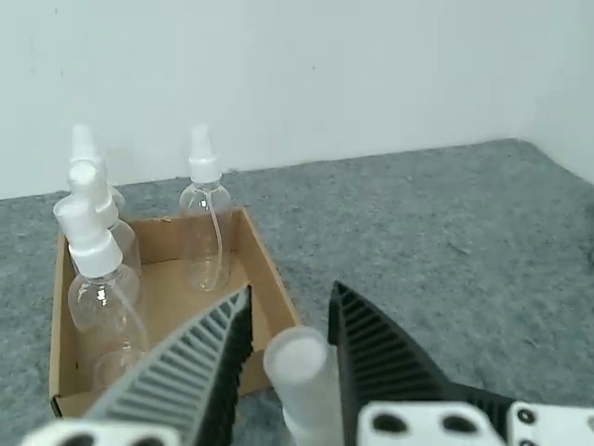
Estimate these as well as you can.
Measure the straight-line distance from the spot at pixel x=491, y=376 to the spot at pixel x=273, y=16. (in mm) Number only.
454
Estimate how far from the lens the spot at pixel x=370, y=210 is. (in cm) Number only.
54.9
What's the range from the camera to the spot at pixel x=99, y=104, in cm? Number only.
50.0
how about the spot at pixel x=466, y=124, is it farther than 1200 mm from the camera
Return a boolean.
False
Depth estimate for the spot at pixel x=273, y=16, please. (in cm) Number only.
50.4
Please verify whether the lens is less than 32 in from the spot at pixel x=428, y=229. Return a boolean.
True
